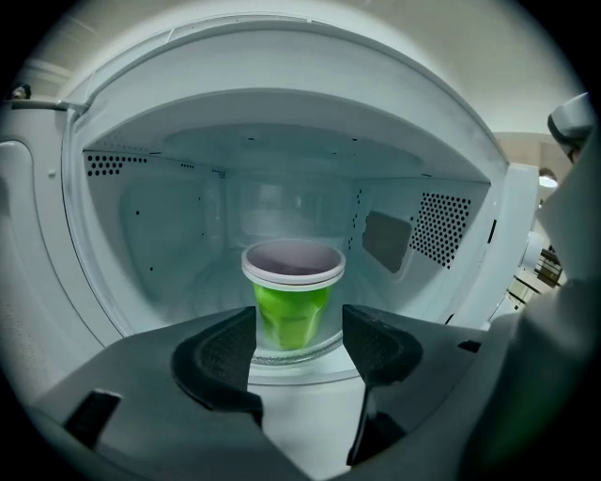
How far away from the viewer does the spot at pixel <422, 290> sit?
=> ~12.5cm
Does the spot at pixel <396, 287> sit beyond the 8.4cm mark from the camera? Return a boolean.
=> true
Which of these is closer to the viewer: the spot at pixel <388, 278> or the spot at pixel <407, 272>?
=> the spot at pixel <407, 272>
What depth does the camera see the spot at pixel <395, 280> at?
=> ~16.6cm
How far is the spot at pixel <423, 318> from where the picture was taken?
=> ~11.8cm
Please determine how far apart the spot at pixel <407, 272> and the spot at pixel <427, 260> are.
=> ~3.4cm
